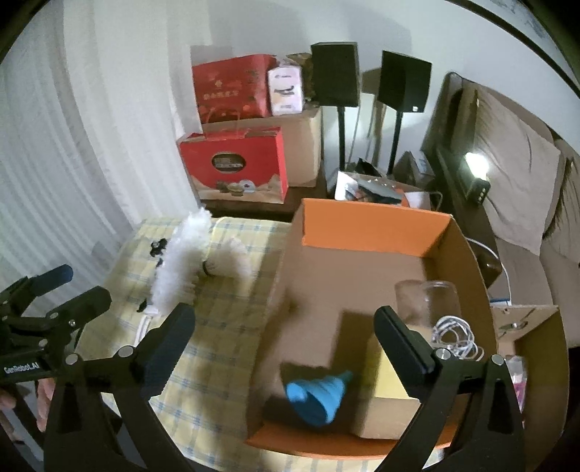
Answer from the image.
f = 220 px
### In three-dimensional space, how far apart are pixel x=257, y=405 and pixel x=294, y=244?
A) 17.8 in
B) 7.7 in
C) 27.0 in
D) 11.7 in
B

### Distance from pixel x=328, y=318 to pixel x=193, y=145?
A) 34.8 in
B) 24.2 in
B

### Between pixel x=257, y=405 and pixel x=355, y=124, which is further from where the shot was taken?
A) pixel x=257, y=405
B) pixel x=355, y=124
B

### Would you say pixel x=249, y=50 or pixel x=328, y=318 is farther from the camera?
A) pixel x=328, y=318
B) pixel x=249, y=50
B

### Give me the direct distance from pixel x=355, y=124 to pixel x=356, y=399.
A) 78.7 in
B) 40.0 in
B

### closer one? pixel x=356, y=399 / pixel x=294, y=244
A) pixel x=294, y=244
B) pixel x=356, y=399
B

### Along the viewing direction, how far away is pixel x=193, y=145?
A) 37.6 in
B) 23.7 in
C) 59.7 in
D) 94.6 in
B

